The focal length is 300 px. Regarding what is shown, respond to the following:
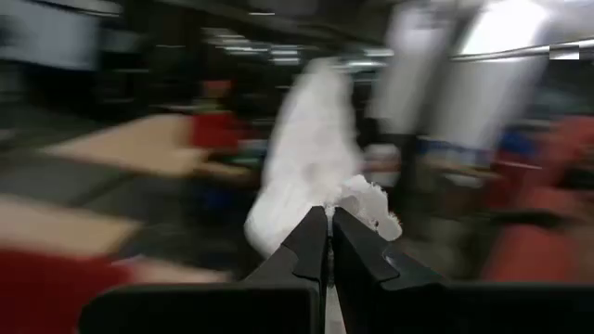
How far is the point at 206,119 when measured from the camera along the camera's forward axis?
7.595 feet

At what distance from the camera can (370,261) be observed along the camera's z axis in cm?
6.6

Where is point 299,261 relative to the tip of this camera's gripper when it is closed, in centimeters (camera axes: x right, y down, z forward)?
(-1.0, 0.1, -4.3)

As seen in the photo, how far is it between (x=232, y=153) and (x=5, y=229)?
4.920ft

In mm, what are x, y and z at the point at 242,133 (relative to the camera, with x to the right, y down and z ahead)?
(-448, -291, 2371)

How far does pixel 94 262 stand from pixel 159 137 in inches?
75.05

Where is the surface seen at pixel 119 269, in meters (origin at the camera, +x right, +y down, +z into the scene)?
(-0.407, 0.225, 0.673)

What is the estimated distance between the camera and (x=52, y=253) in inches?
25.65

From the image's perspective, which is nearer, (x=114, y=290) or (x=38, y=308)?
(x=114, y=290)

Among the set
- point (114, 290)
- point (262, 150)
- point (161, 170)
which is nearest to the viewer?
point (114, 290)

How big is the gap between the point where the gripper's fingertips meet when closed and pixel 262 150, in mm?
2374

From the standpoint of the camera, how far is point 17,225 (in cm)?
97.9

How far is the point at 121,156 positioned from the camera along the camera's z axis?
72.37 inches

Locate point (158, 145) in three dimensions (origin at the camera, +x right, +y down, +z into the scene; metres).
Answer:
(-1.045, -0.184, 2.213)

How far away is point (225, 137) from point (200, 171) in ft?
1.275

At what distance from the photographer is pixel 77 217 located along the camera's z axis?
110.1 cm

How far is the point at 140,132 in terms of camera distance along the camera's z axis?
94.68 inches

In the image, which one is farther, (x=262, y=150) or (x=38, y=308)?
(x=262, y=150)

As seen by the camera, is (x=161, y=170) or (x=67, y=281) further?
(x=161, y=170)

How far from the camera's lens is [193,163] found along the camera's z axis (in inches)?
79.24

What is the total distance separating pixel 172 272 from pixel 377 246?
3.615ft

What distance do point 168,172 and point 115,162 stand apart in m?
0.294

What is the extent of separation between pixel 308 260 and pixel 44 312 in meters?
0.887

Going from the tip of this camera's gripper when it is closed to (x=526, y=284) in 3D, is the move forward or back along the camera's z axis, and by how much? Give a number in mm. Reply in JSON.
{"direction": "back", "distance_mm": 75}

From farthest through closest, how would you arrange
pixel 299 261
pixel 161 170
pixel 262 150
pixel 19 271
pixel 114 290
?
pixel 262 150 > pixel 161 170 > pixel 19 271 > pixel 299 261 > pixel 114 290

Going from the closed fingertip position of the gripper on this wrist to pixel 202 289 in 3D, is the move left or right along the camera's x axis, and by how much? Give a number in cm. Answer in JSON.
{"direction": "left", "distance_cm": 2.1}

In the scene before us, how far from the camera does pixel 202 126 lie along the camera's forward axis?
7.583 feet
